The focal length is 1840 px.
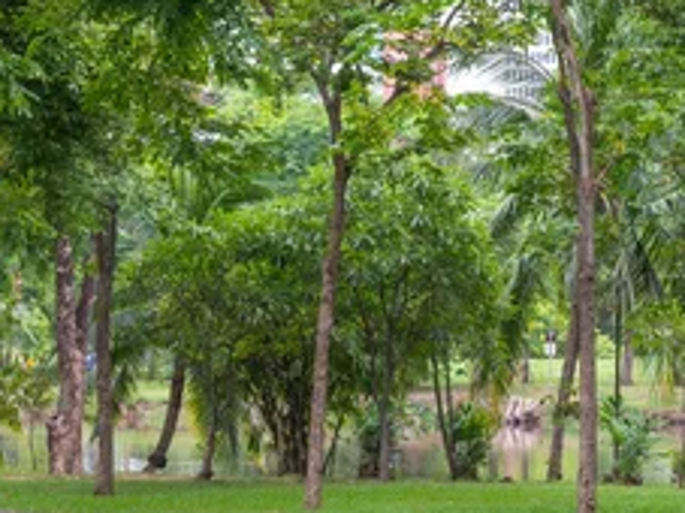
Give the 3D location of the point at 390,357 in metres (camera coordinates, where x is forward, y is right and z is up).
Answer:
(30.15, 0.79, -1.66)

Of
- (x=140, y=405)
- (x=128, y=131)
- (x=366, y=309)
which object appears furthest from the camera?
(x=140, y=405)

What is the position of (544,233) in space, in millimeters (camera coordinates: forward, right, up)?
(31661, 3497, 395)

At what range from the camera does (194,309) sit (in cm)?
2991

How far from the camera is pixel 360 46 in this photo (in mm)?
19933

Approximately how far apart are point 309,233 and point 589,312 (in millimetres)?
9853

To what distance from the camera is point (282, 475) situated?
32.3 metres

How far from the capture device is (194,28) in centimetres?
1412

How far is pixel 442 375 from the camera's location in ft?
115

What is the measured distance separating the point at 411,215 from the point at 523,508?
23.9ft

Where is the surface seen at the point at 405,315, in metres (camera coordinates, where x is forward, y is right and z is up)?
(30.08, 1.04, -0.96)

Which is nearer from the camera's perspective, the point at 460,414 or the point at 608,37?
the point at 608,37

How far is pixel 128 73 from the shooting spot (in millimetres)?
16947

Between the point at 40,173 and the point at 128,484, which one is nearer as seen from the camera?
the point at 40,173

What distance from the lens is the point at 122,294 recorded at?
31292mm

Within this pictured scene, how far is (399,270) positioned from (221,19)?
14.6 metres

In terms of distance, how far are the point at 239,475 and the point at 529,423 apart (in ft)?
104

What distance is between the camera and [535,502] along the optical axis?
23096 mm

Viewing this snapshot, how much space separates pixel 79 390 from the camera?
111ft

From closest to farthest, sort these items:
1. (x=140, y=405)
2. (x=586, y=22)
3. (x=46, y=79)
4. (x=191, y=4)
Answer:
(x=191, y=4)
(x=46, y=79)
(x=586, y=22)
(x=140, y=405)

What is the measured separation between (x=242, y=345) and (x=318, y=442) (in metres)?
7.29

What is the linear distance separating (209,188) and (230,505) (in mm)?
5399

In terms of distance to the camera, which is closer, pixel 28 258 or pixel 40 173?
pixel 40 173
